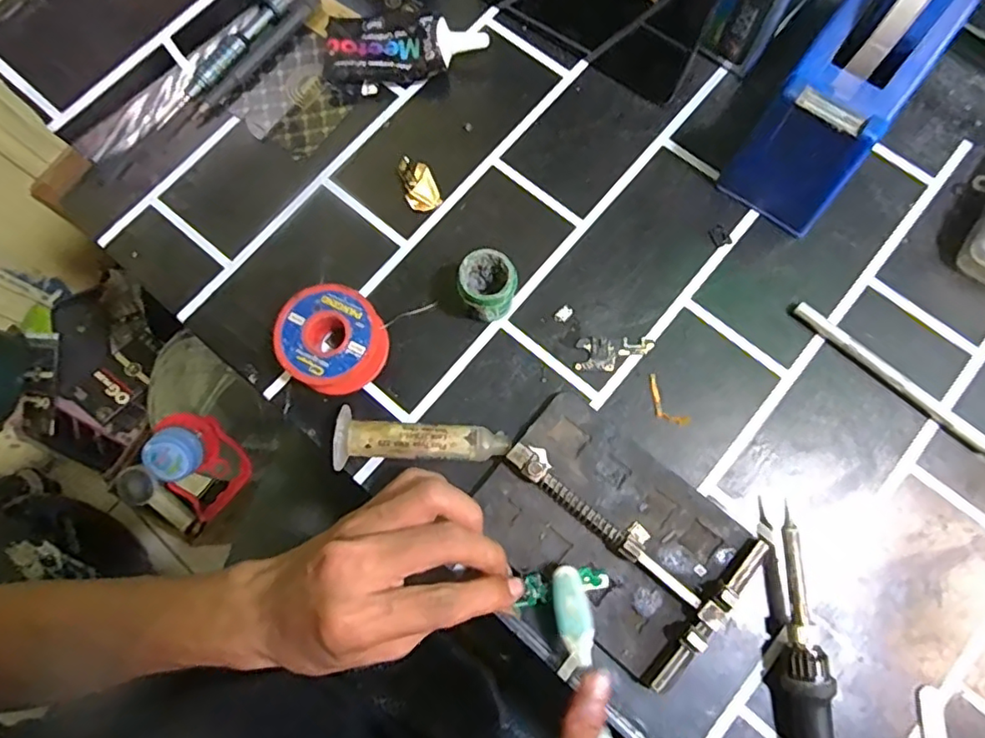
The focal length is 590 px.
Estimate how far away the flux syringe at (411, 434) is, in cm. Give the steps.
Opposite edges: (331, 450), (509, 438)
Physical span ≈ 9.3 cm
Apparent span = √((509 - 331)² + (450 - 438)²) = 178 px
Distance = focal length · physical span / apparent span = 590 · 9.3 / 178 = 30.8 cm
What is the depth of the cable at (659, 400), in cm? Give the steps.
Opposite edges: (649, 375), (687, 425)
Physical span ≈ 3.4 cm
Apparent span = √((687 - 649)² + (425 - 375)²) = 63 px
Distance = focal length · physical span / apparent span = 590 · 3.4 / 63 = 31.8 cm
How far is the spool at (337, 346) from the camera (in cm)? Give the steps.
Opposite edges: (272, 339), (389, 339)
Physical span ≈ 6.3 cm
Apparent span = 389 - 272 = 117 px
Distance = focal length · physical span / apparent span = 590 · 6.3 / 117 = 31.8 cm
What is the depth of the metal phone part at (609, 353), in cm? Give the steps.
Opposite edges: (574, 346), (654, 347)
Physical span ≈ 4.3 cm
Apparent span = √((654 - 574)² + (347 - 346)²) = 80 px
Distance = focal length · physical span / apparent span = 590 · 4.3 / 80 = 31.7 cm
